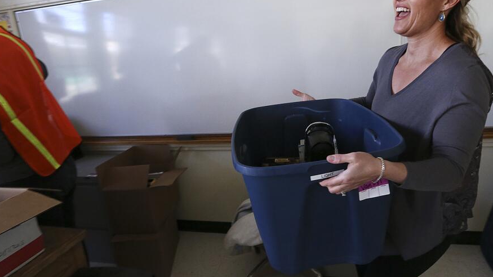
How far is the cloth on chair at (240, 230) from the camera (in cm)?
185.7
